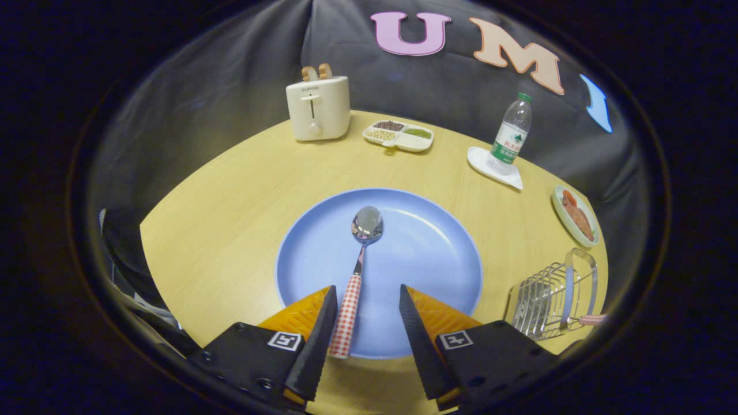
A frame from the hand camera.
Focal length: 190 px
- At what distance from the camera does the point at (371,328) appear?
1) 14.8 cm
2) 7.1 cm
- 1
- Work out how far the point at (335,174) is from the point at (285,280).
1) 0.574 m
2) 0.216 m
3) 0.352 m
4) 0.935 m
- 2
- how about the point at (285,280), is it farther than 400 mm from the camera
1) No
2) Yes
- 1
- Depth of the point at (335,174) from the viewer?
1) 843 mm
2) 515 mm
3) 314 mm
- 3
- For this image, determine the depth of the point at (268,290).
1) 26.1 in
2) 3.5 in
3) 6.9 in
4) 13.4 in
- 3
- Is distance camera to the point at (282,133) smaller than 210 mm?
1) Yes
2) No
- 2
